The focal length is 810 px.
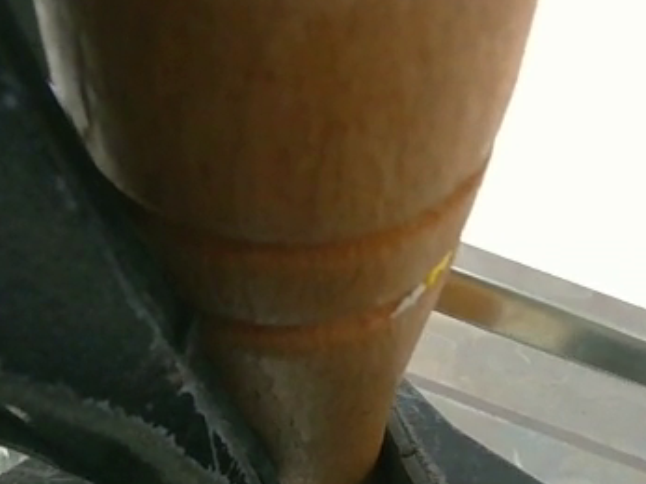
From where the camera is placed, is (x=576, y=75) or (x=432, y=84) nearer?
(x=432, y=84)

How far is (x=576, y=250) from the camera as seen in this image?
25.9cm

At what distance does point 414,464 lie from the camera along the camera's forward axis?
93 mm

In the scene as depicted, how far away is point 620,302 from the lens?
251 millimetres

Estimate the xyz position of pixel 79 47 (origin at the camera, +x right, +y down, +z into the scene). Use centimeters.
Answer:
(-1.5, -1.2, 4.9)

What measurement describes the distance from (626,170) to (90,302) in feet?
0.852

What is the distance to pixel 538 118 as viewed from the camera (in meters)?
0.285

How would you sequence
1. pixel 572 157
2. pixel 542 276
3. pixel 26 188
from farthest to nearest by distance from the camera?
pixel 572 157
pixel 542 276
pixel 26 188

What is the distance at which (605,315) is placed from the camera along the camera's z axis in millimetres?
247

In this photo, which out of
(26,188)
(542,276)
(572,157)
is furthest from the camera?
(572,157)

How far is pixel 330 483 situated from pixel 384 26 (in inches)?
2.45

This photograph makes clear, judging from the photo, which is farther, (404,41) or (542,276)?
(542,276)

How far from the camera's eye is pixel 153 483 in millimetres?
70

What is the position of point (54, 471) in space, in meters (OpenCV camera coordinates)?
(-0.030, 0.025, 0.087)

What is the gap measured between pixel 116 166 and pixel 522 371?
205 mm

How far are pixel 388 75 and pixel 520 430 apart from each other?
0.202 m

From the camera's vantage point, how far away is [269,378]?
0.070m

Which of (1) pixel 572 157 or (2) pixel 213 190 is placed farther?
(1) pixel 572 157

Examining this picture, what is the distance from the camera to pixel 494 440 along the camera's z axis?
0.229 meters

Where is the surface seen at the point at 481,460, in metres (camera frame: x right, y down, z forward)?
(0.019, 0.026, 0.095)

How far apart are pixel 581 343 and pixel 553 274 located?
2.3 centimetres

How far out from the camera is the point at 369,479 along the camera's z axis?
0.105 meters

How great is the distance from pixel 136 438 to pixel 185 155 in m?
0.023
